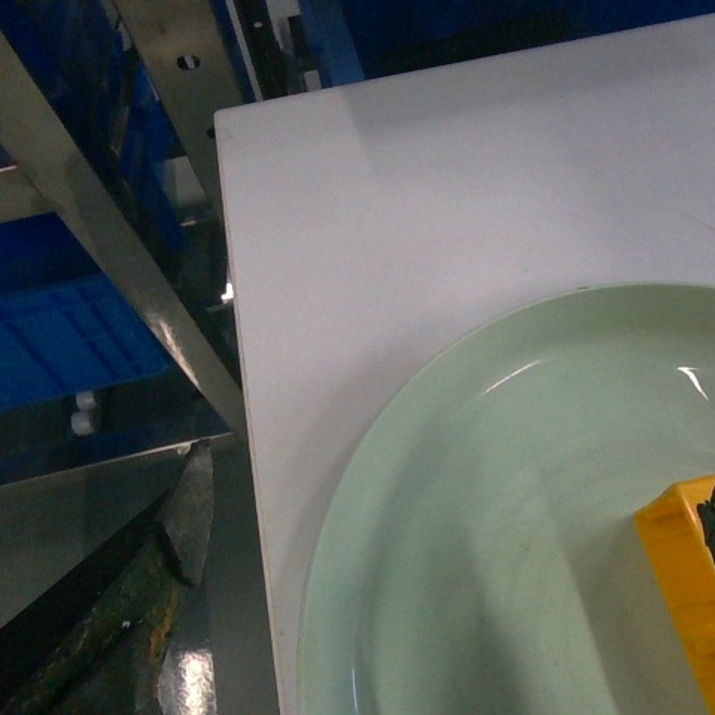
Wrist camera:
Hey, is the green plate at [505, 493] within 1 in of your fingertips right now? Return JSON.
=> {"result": false}
